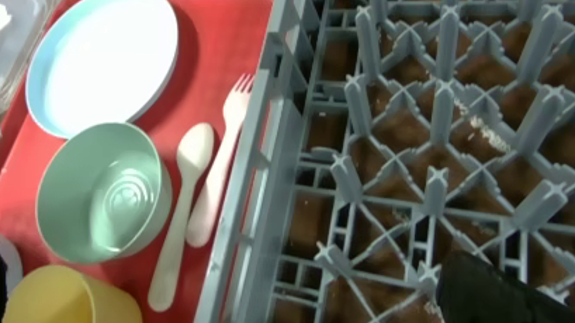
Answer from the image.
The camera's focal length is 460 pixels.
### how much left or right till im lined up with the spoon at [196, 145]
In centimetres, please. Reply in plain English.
The left/right gap between the gripper fingers and the spoon at [196, 145] measures 2.5 cm to the left.

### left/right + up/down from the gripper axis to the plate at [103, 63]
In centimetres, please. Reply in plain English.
Aligning the claw with the plate at [103, 63] in the gripper's frame takes 13.1 cm to the left and 9.4 cm down.

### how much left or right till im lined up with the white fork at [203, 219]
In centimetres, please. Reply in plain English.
The left/right gap between the gripper fingers and the white fork at [203, 219] measures 1.7 cm to the left.

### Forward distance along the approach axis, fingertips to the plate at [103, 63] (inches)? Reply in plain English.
Ignoring sideways offset, the plate at [103, 63] is ahead of the fingertips along the gripper's axis by 15.5 in.

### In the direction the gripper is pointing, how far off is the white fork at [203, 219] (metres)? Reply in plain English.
In the gripper's forward direction, the gap from the tips to the white fork at [203, 219] measures 0.225 m.

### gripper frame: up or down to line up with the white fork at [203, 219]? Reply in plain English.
In the gripper's frame, the vertical direction toward the white fork at [203, 219] is down.

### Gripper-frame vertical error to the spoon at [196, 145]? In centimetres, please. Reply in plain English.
The up/down move of the end effector in its own frame that lines it up with the spoon at [196, 145] is 12.8 cm down.

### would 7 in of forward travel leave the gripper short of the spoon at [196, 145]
yep

